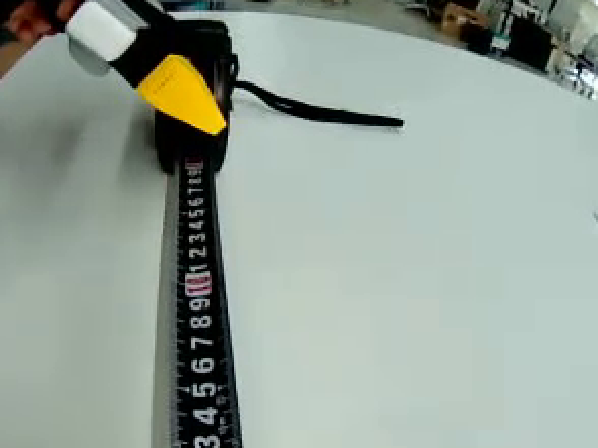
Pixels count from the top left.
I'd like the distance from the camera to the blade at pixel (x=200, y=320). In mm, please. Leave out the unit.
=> 159
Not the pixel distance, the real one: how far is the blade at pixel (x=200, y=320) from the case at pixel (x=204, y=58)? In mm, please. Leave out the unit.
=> 185
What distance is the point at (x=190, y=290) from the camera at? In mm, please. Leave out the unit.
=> 171
